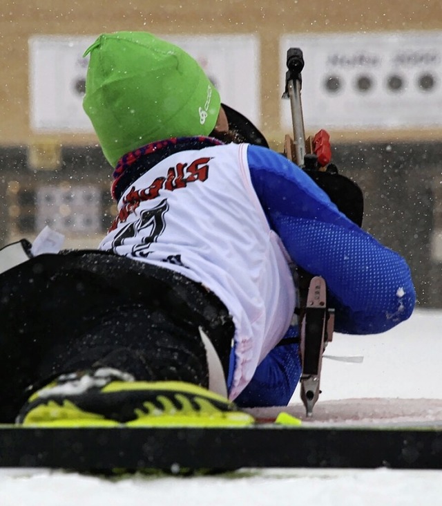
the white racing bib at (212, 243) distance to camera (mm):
2311
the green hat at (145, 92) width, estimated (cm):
24.8
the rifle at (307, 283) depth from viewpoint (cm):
247.0
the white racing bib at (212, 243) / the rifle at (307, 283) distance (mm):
243
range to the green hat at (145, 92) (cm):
250.7
